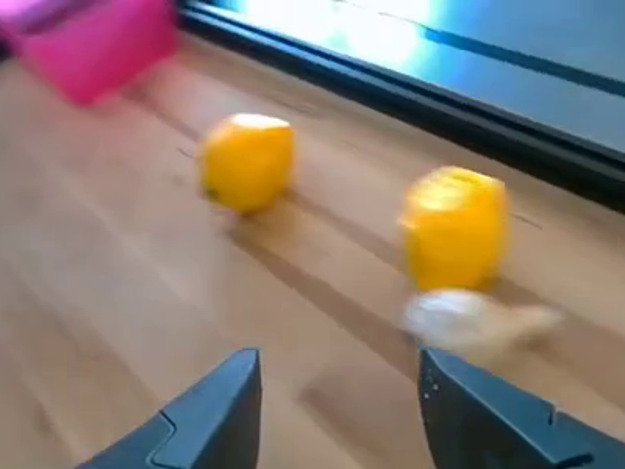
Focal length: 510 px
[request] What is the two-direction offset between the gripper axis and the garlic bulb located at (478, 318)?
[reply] Right by 2.3 in, down by 1.1 in
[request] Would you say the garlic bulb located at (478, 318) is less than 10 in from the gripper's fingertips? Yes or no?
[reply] Yes
